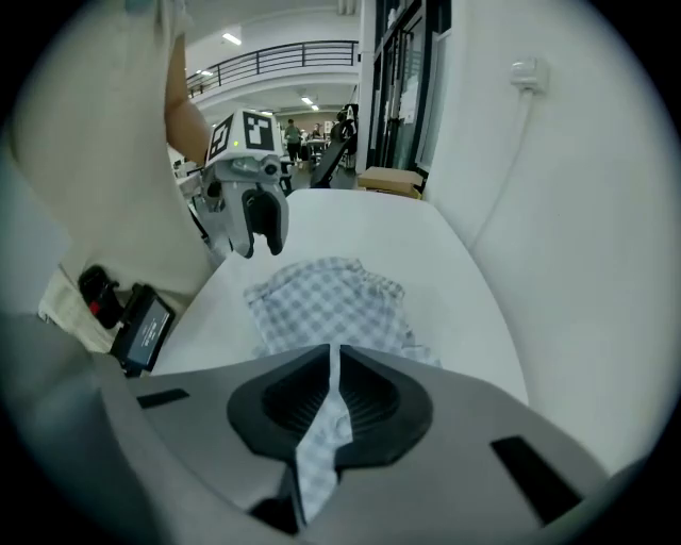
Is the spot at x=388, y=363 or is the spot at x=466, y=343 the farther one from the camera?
the spot at x=466, y=343

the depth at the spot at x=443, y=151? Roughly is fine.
roughly 478 mm

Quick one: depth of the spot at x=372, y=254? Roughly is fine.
roughly 348 mm

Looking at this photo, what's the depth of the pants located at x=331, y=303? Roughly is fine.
roughly 248 mm

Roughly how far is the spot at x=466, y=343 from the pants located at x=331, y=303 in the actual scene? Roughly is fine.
roughly 233 mm

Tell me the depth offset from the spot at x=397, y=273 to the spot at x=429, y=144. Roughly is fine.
roughly 736 mm

